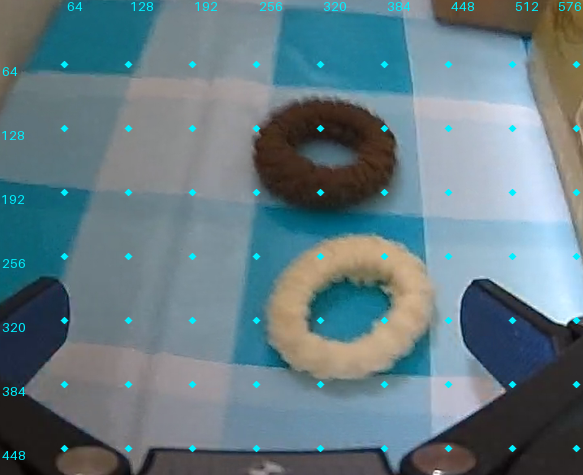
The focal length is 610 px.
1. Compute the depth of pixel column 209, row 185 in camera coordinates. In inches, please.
about 7.9in
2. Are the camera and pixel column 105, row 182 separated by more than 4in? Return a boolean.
true
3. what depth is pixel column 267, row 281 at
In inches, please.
about 7.2in
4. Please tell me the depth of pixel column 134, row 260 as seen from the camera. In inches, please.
about 7.3in
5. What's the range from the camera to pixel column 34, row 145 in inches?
about 8.3in
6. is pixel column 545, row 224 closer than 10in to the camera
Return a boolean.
true
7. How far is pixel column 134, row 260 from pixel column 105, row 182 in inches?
about 1.3in
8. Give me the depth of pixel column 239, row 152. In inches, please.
about 8.3in
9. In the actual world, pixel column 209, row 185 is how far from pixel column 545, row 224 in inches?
about 4.6in
